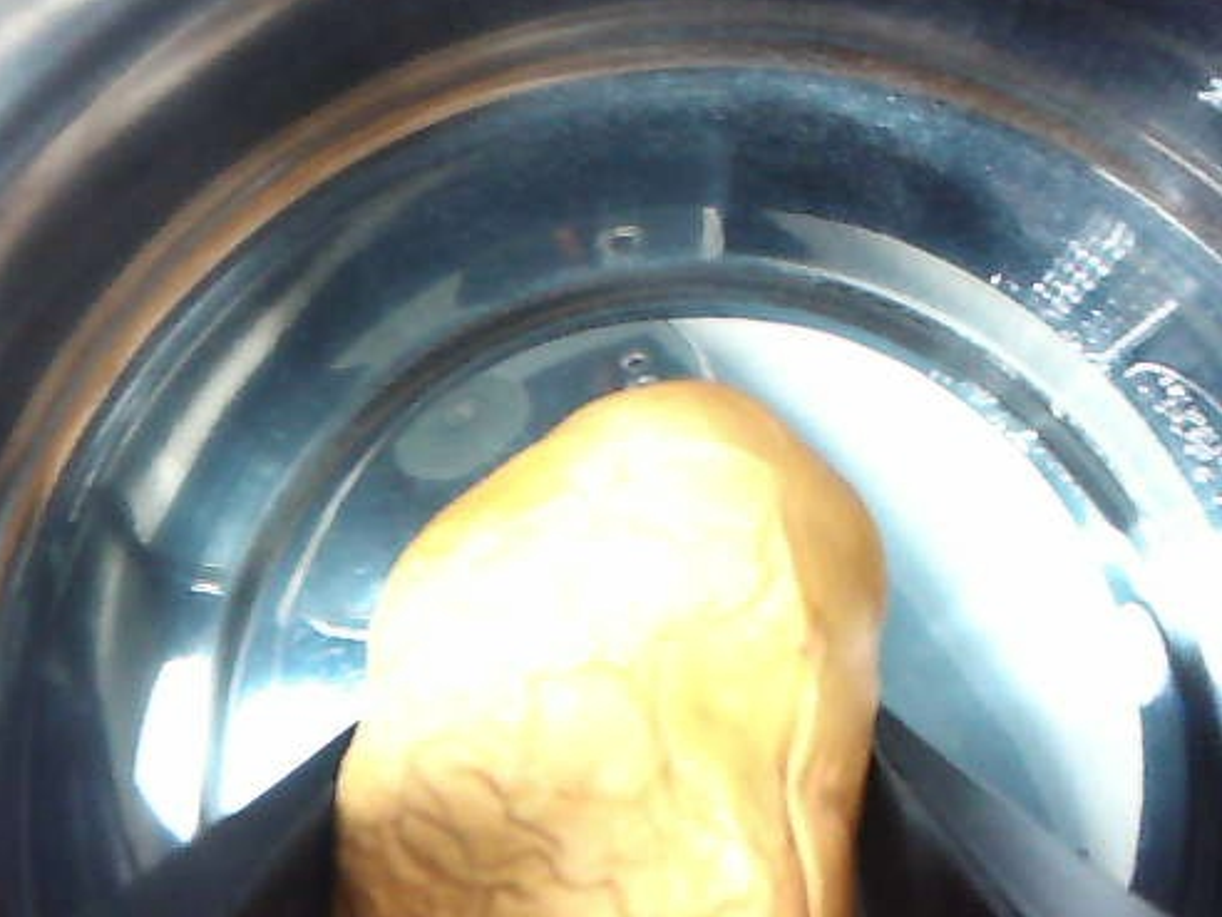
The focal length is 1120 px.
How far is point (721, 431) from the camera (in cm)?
9.8
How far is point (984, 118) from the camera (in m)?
0.136
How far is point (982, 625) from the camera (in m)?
0.155
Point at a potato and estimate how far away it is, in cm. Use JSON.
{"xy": [602, 774], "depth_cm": 8.6}
